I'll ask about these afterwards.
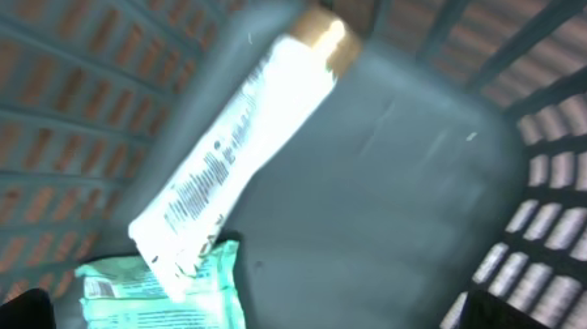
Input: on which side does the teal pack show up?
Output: left
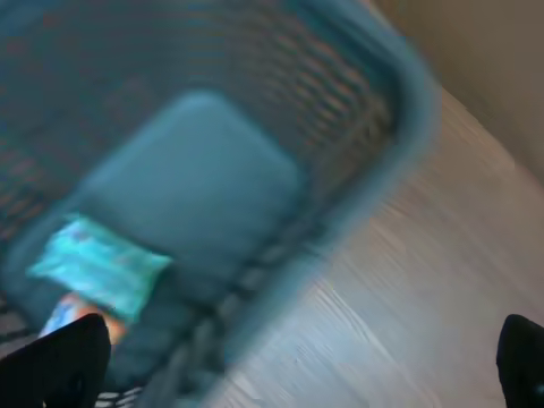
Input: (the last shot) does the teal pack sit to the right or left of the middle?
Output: left
